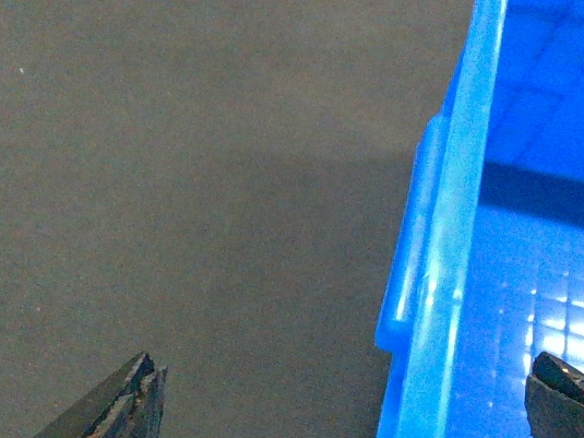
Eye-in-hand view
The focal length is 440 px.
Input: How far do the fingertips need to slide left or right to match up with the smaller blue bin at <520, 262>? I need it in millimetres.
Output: 151 millimetres to the right.
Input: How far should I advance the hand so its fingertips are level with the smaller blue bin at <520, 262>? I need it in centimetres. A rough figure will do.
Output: Approx. 21 centimetres.
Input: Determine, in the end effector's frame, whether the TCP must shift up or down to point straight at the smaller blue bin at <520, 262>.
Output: Down.
